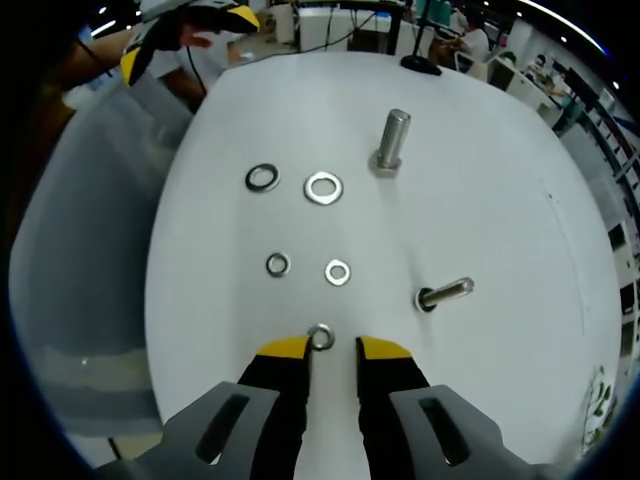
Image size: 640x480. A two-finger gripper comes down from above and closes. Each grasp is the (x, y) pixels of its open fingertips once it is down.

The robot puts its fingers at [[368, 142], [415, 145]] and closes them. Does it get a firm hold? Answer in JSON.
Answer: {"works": true}

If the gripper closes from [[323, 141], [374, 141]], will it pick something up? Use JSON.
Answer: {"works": false, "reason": "misses"}

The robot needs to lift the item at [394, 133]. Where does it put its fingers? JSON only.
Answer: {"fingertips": [[364, 146], [417, 139]]}

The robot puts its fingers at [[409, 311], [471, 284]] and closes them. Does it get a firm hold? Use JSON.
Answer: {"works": true}

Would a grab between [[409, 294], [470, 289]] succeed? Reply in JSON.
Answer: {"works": true}

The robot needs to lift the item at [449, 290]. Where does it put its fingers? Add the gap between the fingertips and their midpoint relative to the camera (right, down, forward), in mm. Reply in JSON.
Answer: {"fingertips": [[440, 273], [444, 318]], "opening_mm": 30, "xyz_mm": [74, 33, 120]}

